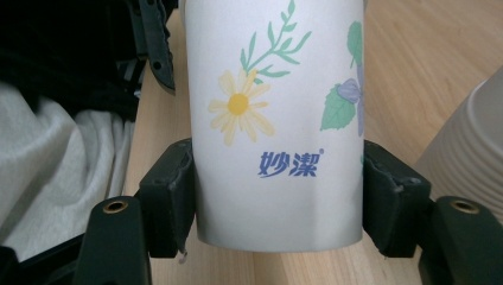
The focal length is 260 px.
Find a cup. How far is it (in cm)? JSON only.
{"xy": [274, 50], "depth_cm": 6.9}
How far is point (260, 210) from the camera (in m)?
0.073
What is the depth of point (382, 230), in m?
0.075
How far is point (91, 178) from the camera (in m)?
0.242
